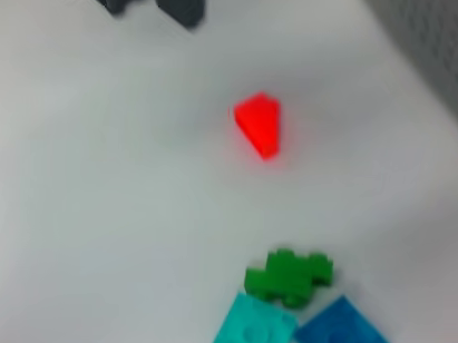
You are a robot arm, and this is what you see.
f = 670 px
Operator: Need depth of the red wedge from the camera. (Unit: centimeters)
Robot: 36.3
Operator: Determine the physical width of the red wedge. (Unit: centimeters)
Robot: 2.4
